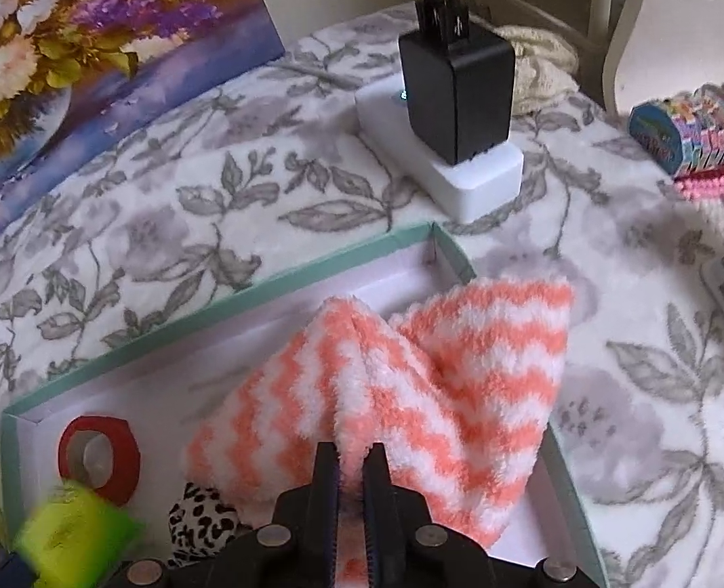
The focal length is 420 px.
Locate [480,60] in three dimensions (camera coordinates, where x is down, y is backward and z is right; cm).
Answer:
(-10.2, -15.5, 5.1)

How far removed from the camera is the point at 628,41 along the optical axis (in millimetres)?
203

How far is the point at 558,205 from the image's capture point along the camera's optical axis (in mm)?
221

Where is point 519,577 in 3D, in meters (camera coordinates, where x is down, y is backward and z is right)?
(0.053, -0.062, 0.031)

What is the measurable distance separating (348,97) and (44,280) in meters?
0.290

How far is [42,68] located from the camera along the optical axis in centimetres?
26.5

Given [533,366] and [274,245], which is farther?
[274,245]

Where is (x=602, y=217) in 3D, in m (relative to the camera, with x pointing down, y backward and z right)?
(-0.048, -0.212, 0.140)

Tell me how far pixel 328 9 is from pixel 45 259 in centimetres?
38.1

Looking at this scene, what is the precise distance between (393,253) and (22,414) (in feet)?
0.850

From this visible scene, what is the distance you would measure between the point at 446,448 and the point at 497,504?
26 mm

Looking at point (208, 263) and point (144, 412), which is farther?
point (208, 263)

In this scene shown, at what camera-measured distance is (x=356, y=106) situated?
28.4 centimetres

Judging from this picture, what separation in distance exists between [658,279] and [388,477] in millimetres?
191

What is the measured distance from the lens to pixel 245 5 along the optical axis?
0.308 metres

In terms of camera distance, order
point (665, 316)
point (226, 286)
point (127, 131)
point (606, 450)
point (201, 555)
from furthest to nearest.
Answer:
point (127, 131)
point (226, 286)
point (665, 316)
point (606, 450)
point (201, 555)

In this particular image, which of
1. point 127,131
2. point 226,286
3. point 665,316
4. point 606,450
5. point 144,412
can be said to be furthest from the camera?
point 127,131

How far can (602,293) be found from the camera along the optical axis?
0.624ft

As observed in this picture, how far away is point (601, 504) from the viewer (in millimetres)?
143

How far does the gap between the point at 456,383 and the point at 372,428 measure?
44mm

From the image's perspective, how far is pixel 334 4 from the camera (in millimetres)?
378

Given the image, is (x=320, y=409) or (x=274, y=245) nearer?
(x=320, y=409)

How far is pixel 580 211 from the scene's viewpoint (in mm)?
216
